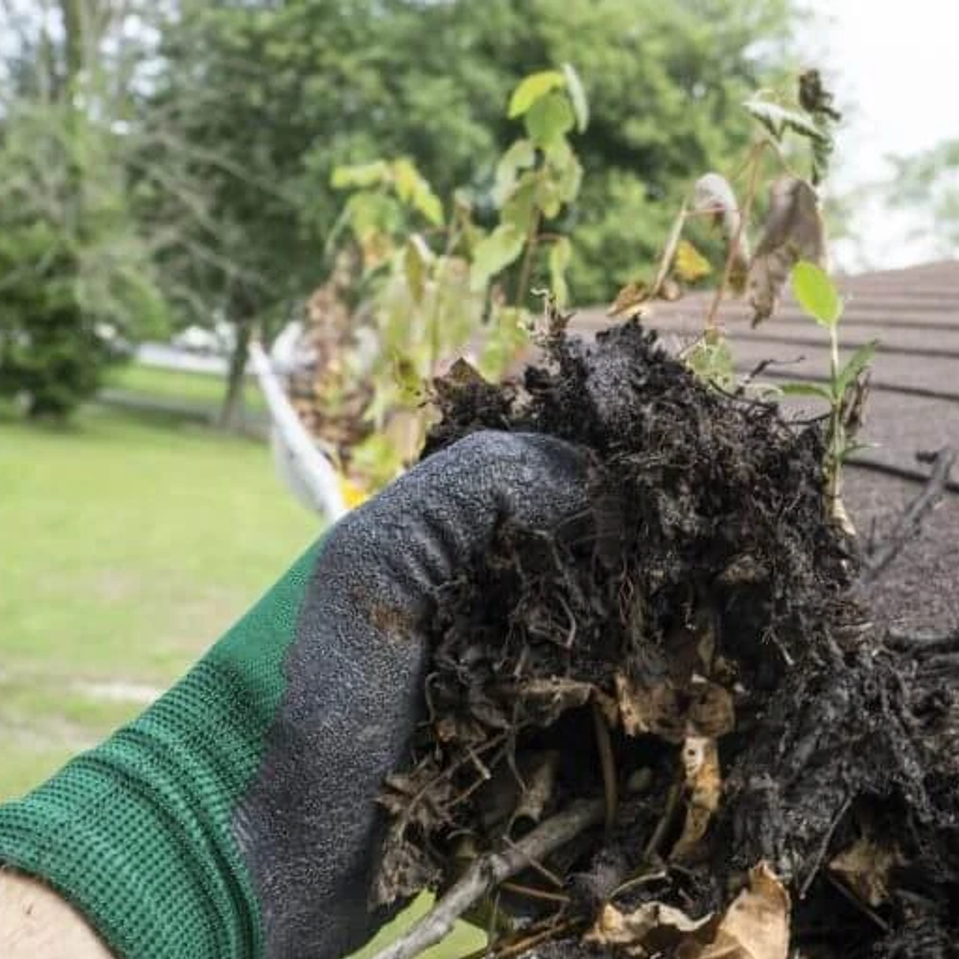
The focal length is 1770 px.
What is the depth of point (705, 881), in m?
0.434
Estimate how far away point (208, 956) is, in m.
0.435
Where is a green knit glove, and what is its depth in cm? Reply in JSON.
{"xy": [274, 753], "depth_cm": 44.0}
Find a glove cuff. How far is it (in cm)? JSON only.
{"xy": [150, 858], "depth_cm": 42.8}
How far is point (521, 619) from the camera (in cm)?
44.2
